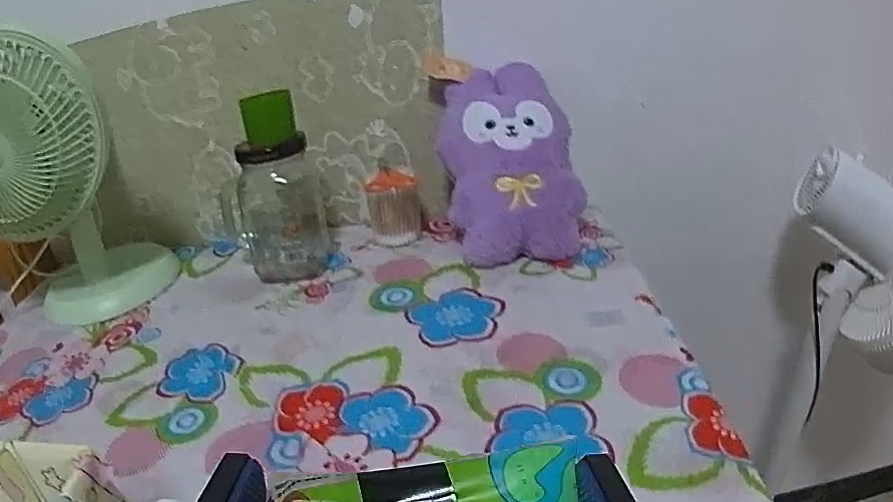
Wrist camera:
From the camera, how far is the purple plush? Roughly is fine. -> 581 mm.
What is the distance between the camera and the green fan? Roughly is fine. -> 445 mm.
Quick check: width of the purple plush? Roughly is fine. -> 117 mm.
